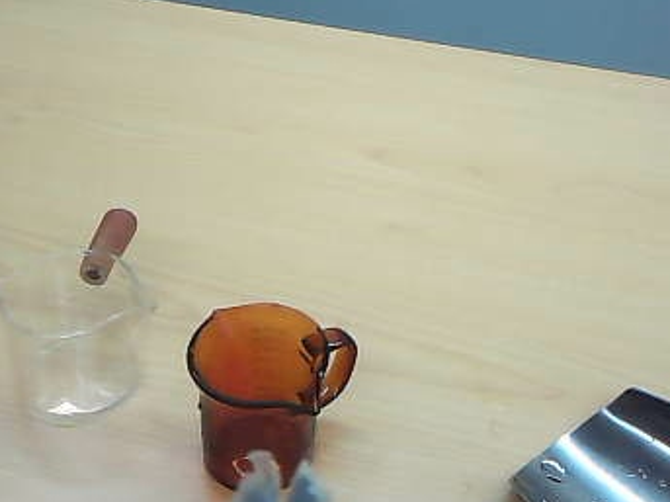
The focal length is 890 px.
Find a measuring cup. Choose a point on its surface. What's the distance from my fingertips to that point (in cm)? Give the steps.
Where the fingertips would meet: at (285, 493), depth ≈ 9.6 cm
Measuring cup: at (268, 366), depth ≈ 38.8 cm
Ahead = object depth - fingertip depth = 38.8 - 9.6 = 29.2 cm
Right of the fingertips ≈ -3.5 cm
Down from the fingertips ≈ 5.8 cm
Total distance = √(ahead² + right² + down²) = √(29.2² + (-3.5)² + 5.8²) = 30.0 cm
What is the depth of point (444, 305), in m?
0.490
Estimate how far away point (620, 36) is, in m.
1.861
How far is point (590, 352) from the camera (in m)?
0.468
